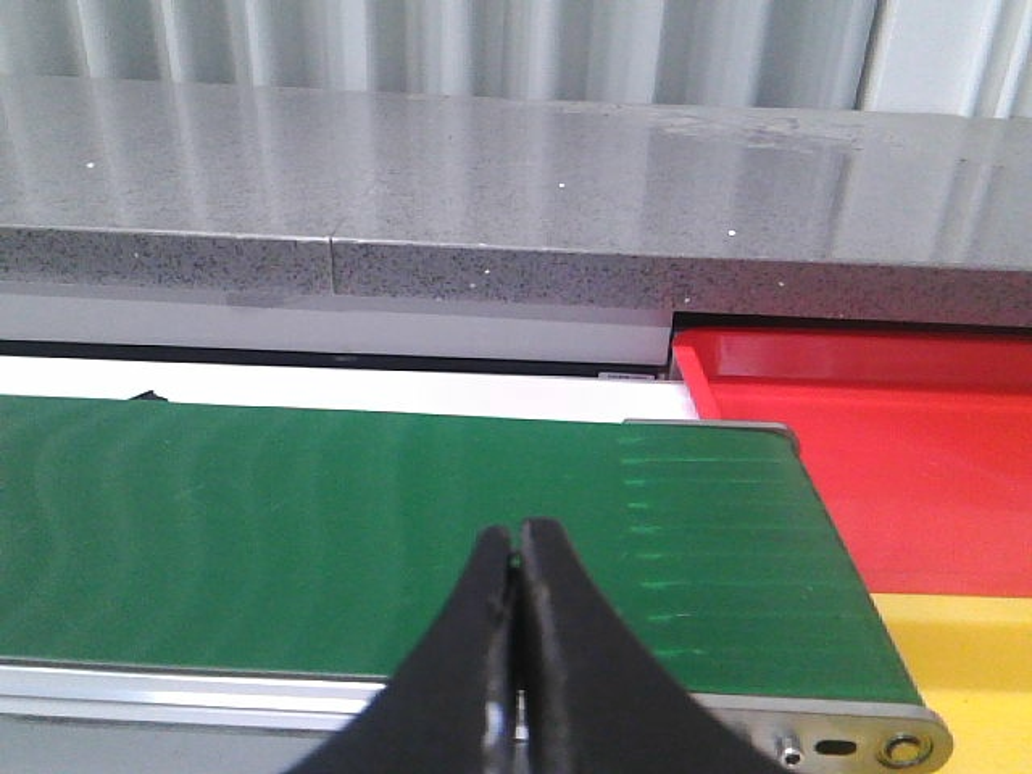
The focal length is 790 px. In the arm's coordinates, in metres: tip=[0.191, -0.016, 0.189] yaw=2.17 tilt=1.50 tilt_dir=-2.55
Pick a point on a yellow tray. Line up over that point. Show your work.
Yellow tray: at (968, 661)
Where the gripper would land: below the picture
Gap right in the picture ≈ 0.183 m
Gap up in the picture ≈ 0.147 m
Picture right, in the arm's axes = (cos(yaw), sin(yaw)) = (cos(2.17), sin(2.17)) = (-0.564, 0.826)
Picture up, in the arm's axes = (-sin(yaw), cos(yaw)) = (-0.826, -0.564)
Move = gap right × picture right + gap up × picture up = 0.183 × (-0.564, 0.826) + 0.147 × (-0.826, -0.564) = (-0.225, 0.068) m
New position = tip + move = (0.191, -0.016) + (-0.225, 0.068) = (-0.034, 0.052) m
Distance to move = √((-0.225)² + 0.068²) = 0.235 m
Already lined up (within 0.02 m)? 0.235 ≥ 0.02, so no
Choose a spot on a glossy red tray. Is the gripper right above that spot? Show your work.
Glossy red tray: at (871, 452)
Where the gripper would land: below the picture
Gap right in the picture ≈ 0.214 m
Gap up in the picture ≈ 0.317 m
Picture right, in the arm's axes = (cos(yaw), sin(yaw)) = (cos(2.17), sin(2.17)) = (-0.564, 0.826)
Picture up, in the arm's axes = (-sin(yaw), cos(yaw)) = (-0.826, -0.564)
Move = gap right × picture right + gap up × picture up = 0.214 × (-0.564, 0.826) + 0.317 × (-0.826, -0.564) = (-0.383, -0.002) m
New position = tip + move = (0.191, -0.016) + (-0.383, -0.002) = (-0.192, -0.018) m
Distance to move = √((-0.383)² + (-0.002)²) = 0.383 m
Lined up (within 0.02 m)? 0.383 ≥ 0.02, so no
